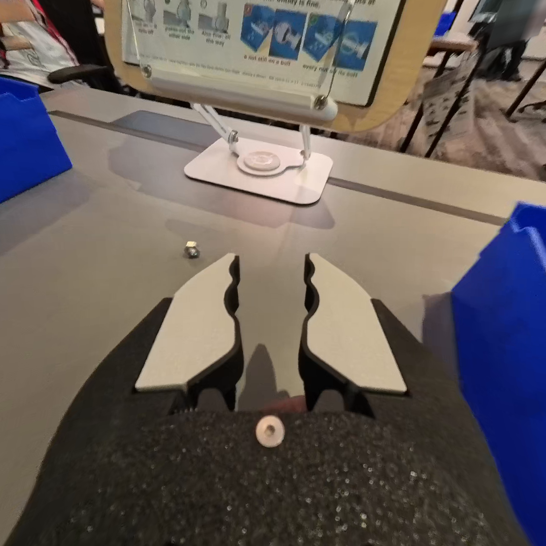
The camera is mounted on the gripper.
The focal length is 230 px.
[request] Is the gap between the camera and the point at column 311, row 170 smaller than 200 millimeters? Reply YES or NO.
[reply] NO
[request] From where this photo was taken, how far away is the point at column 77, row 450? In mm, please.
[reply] approximately 49 millimeters
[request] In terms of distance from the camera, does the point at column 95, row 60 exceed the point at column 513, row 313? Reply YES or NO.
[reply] YES
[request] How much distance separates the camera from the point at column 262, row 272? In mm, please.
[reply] approximately 253 millimeters
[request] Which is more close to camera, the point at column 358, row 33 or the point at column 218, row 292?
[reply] the point at column 218, row 292
